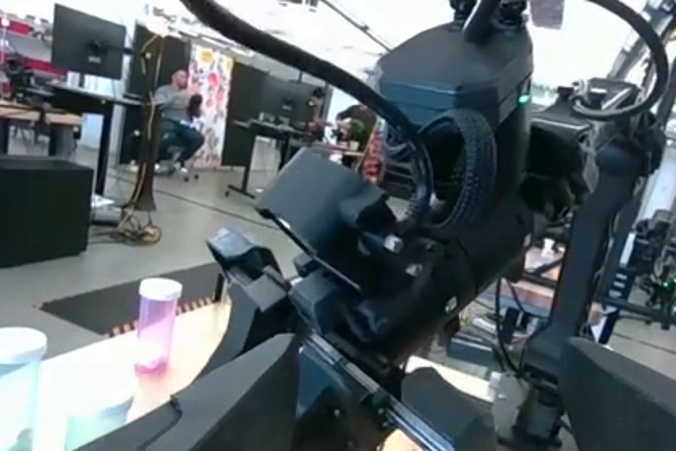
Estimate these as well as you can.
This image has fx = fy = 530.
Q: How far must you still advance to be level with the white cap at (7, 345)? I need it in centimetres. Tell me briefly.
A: Approx. 11.9 centimetres.
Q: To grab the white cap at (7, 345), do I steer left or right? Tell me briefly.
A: Pretty sure it's left.
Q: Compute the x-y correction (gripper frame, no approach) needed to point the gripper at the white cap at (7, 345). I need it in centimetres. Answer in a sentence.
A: The gripper should go 19.1 centimetres to the left and 6.0 centimetres down.
